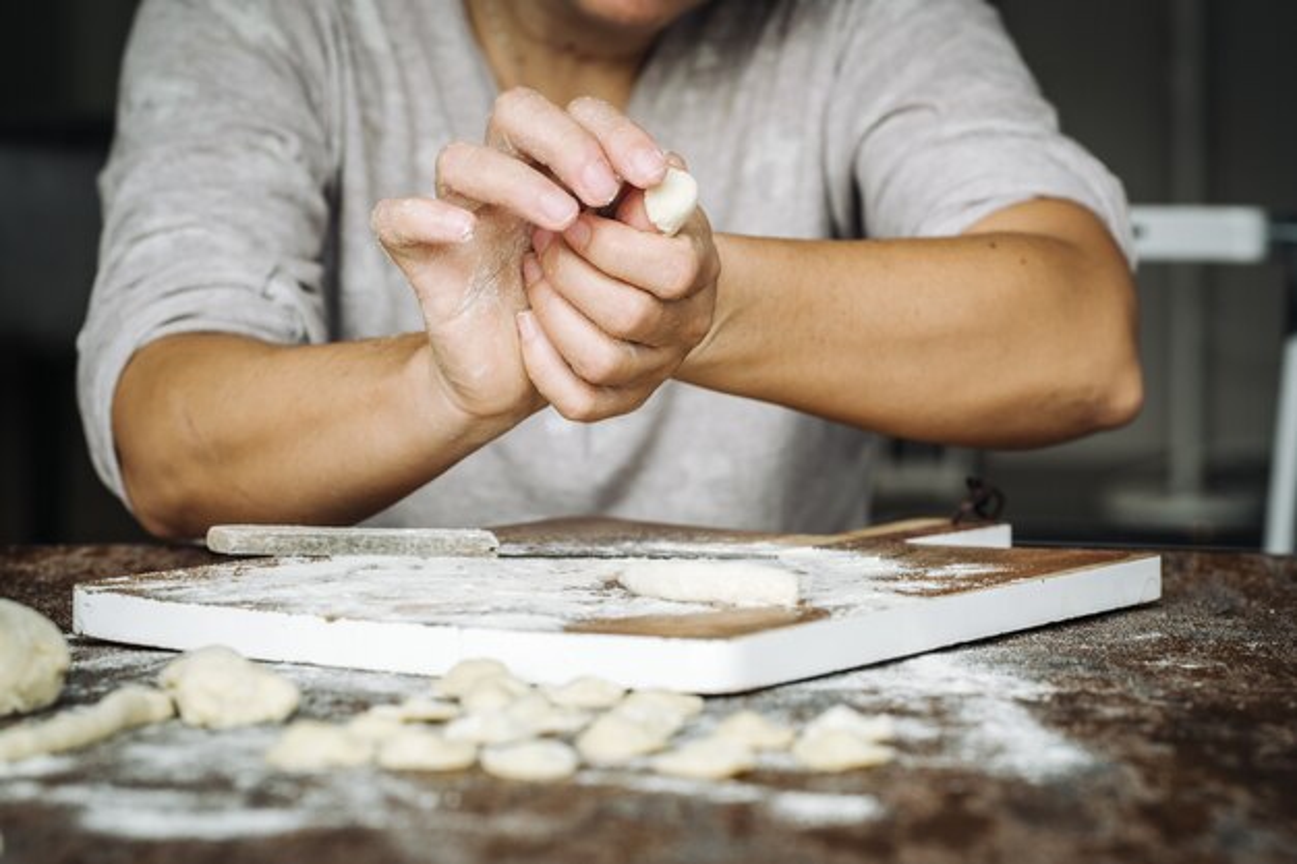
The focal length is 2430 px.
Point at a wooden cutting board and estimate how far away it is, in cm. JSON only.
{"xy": [614, 622], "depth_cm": 111.0}
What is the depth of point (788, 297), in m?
1.468
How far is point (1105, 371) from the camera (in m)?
1.653
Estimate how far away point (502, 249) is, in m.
1.274
